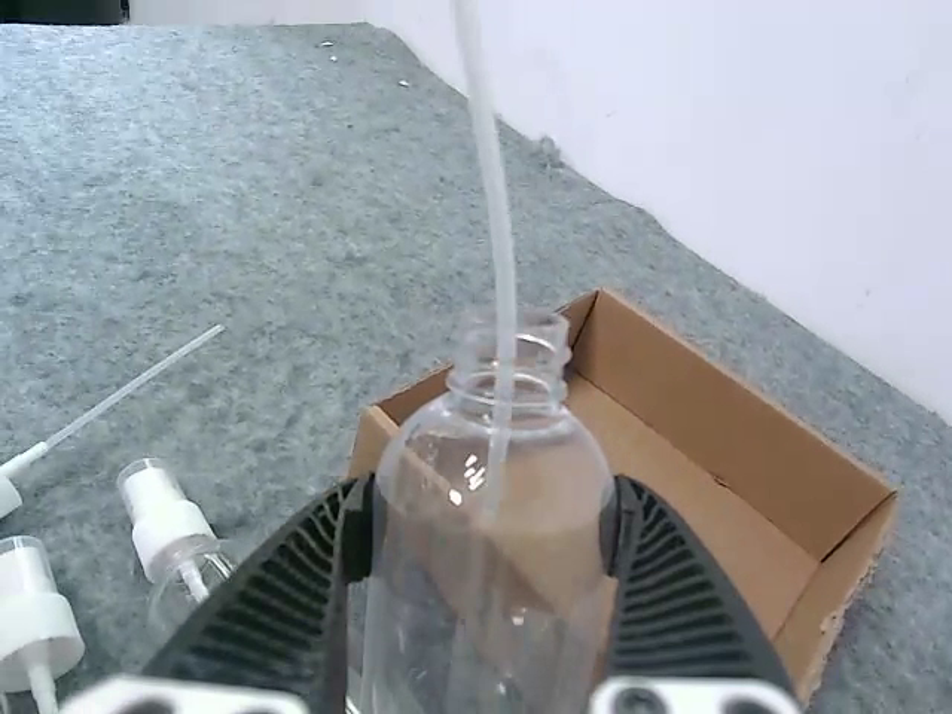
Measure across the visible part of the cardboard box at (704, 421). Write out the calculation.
Physical span ≈ 15.6 cm
Opposite edges: (598, 292), (851, 600)
Span in the image = √((851 − 598)² + (600 − 292)²) = 399 px
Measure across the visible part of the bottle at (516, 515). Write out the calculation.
Physical span ≈ 4.1 cm
Opposite edges: (373, 507), (600, 521)
Span in the image = √((600 − 373)² + (521 − 507)²) = 227 px
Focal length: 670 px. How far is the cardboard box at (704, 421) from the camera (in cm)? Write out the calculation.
Depth = focal length × physical span ÷ span in the image = 670 × 15.6 ÷ 399 = 26.2 cm
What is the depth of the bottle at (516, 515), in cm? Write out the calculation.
Depth = focal length × physical span ÷ span in the image = 670 × 4.1 ÷ 227 = 12.1 cm
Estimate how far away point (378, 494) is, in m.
0.121
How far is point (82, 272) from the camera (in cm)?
29.9
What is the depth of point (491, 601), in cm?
11.5
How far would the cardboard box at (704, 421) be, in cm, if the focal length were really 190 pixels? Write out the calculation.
Depth = focal length × physical span ÷ span in the image = 190 × 15.6 ÷ 399 = 7.4 cm
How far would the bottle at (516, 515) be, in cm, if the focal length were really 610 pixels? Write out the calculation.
Depth = focal length × physical span ÷ span in the image = 610 × 4.1 ÷ 227 = 11.0 cm
